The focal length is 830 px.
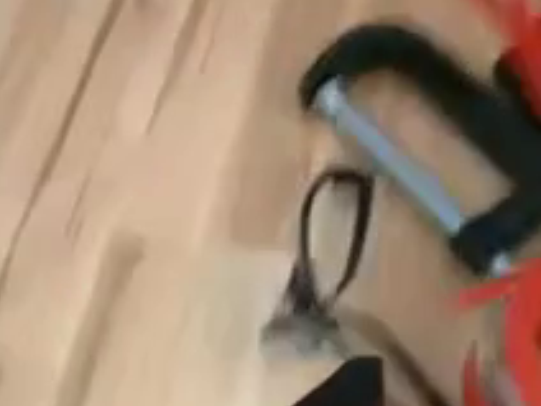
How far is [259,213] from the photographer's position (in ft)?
1.350

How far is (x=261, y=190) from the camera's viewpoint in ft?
1.373

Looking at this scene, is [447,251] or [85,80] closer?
[447,251]

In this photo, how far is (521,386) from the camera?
0.989ft

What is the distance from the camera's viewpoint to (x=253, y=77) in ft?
1.495

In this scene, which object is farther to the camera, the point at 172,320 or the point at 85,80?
the point at 85,80

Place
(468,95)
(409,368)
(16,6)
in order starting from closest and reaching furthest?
(409,368) < (468,95) < (16,6)

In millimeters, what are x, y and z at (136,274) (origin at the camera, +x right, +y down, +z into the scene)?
(-61, 34, 397)

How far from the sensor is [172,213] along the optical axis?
16.30 inches

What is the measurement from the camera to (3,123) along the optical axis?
0.446 meters

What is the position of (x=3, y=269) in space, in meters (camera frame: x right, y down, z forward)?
(-0.122, 0.032, 0.403)

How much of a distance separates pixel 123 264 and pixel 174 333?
4.4 centimetres

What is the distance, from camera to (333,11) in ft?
1.568

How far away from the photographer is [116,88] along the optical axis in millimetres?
455

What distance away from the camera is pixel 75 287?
39.6cm

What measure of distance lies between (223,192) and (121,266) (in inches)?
2.41

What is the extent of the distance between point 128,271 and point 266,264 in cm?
6.4

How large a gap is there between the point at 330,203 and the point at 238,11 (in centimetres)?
13.6

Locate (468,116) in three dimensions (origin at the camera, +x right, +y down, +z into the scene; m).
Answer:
(0.104, -0.045, 0.424)

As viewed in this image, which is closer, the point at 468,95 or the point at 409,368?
the point at 409,368

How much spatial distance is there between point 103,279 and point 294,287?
8.9 centimetres

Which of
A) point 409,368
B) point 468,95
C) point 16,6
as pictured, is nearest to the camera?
point 409,368

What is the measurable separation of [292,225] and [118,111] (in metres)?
0.113
